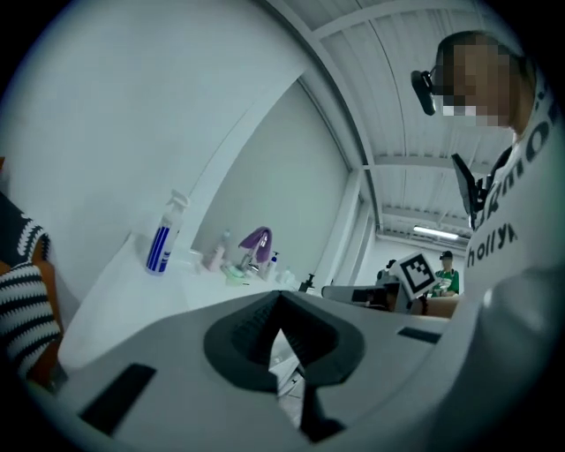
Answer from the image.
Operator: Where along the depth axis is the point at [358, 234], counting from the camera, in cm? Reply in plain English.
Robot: The camera sees the point at [358, 234] at a depth of 242.7 cm.
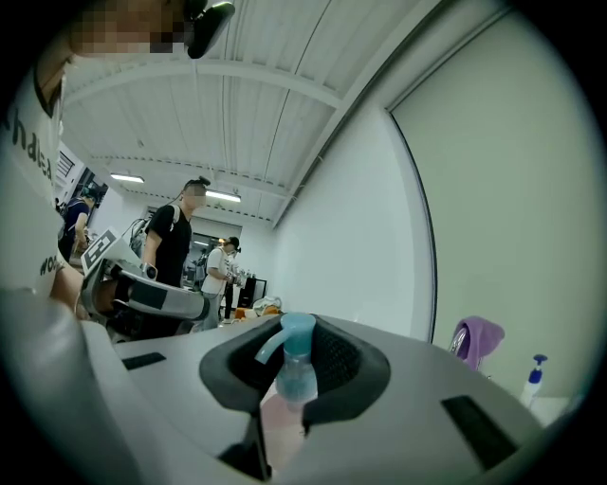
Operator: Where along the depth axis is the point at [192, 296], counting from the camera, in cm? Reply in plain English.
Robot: The camera sees the point at [192, 296] at a depth of 10.6 cm.
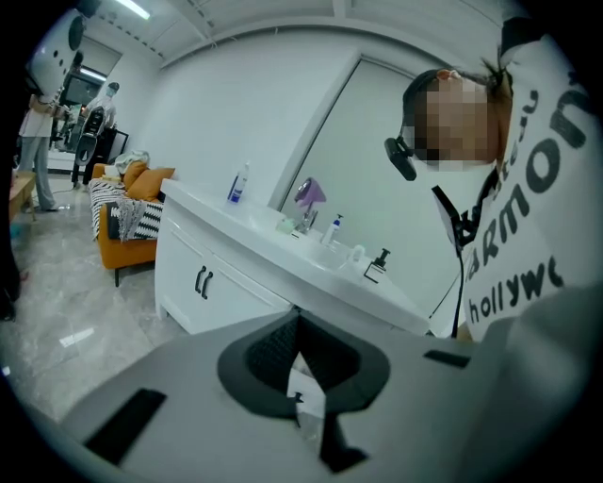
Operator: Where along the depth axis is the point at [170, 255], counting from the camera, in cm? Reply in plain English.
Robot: The camera sees the point at [170, 255] at a depth of 48.1 cm.
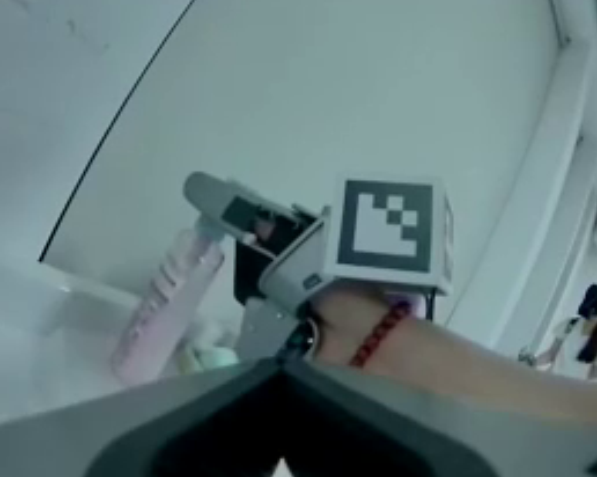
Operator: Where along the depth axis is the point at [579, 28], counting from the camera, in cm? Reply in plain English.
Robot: The camera sees the point at [579, 28] at a depth of 134.0 cm.
